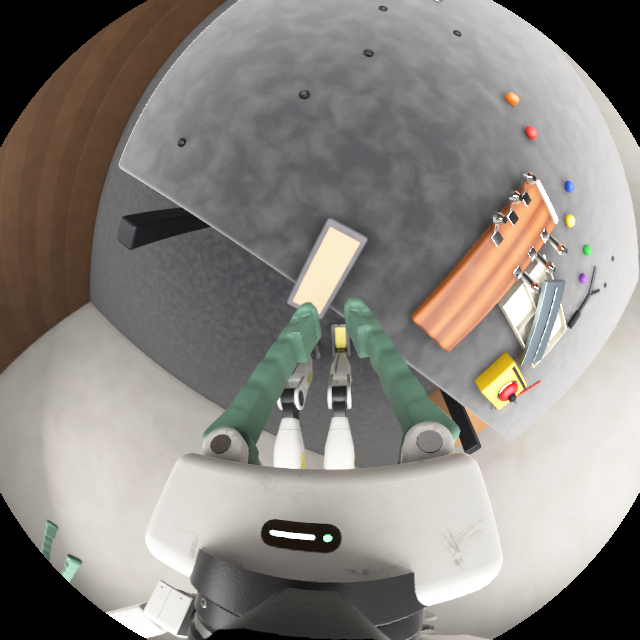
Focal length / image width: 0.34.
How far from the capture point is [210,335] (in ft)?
4.487

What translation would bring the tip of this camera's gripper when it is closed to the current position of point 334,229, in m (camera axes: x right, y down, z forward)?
(0.009, -0.115, 0.088)

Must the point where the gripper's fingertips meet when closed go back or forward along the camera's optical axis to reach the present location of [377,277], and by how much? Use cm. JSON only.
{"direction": "forward", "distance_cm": 13.9}

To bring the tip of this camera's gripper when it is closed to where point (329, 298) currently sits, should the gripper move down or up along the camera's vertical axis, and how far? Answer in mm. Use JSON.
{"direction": "up", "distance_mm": 30}

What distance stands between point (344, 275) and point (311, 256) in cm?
5.2

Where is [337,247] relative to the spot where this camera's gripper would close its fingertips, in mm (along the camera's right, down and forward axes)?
(13, -93, 98)

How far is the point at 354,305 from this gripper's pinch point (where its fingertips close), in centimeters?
2.7

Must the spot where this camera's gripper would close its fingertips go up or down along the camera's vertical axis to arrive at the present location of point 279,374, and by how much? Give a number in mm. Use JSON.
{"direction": "down", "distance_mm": 32}

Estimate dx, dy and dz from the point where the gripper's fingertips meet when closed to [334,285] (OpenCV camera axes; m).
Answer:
(0.010, -0.047, 0.124)

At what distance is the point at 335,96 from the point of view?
0.188 m

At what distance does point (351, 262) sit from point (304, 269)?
2.56 inches

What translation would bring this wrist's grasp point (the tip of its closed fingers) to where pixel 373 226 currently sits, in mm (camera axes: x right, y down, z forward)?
(64, -129, 103)

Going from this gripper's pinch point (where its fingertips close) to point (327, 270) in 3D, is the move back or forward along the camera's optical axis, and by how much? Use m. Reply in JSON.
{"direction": "forward", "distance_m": 0.115}

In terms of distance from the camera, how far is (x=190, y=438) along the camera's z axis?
135.2 centimetres

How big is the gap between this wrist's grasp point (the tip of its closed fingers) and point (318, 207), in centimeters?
18.2

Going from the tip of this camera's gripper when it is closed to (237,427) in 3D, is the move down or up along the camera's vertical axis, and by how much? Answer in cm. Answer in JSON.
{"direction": "down", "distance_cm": 4.7}

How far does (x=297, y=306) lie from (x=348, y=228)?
134 mm

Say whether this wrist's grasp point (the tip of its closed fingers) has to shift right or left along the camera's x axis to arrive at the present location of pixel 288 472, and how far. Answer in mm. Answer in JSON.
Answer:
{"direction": "left", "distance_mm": 19}

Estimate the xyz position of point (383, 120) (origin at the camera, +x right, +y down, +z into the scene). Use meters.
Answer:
(0.087, -0.272, 0.202)

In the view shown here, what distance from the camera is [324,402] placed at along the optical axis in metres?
1.582
